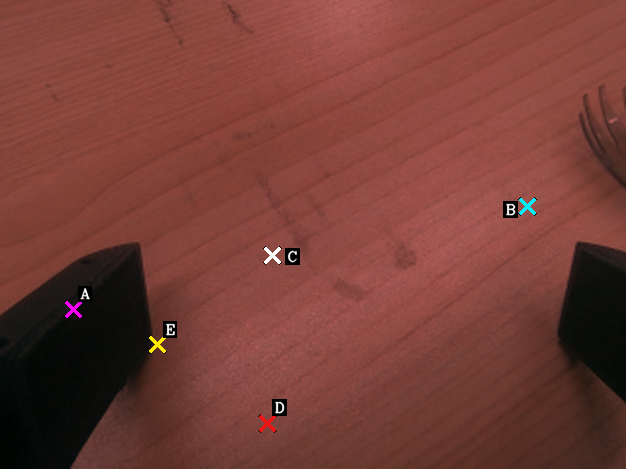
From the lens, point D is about 9.3 centimeters away.
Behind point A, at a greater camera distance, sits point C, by 4.7 centimeters.
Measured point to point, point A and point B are 11.0 centimeters apart.
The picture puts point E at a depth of 10.0 centimeters.
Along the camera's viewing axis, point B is 11.6 centimeters out.
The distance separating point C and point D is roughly 4.0 centimeters.
